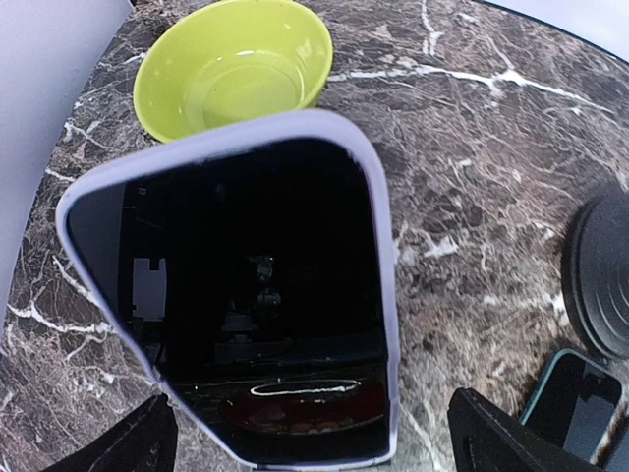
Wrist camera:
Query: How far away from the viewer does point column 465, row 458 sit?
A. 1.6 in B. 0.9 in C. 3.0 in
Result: C. 3.0 in
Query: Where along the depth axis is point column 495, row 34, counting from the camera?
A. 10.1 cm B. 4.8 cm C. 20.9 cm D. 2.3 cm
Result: C. 20.9 cm
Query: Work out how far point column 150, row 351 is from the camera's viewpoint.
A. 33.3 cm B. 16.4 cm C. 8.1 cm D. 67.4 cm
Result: C. 8.1 cm
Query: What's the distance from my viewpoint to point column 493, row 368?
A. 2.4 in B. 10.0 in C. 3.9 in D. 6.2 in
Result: D. 6.2 in
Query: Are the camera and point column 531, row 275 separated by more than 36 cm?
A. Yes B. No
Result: B. No
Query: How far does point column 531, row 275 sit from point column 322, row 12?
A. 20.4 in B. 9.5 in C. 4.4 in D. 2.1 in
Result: B. 9.5 in
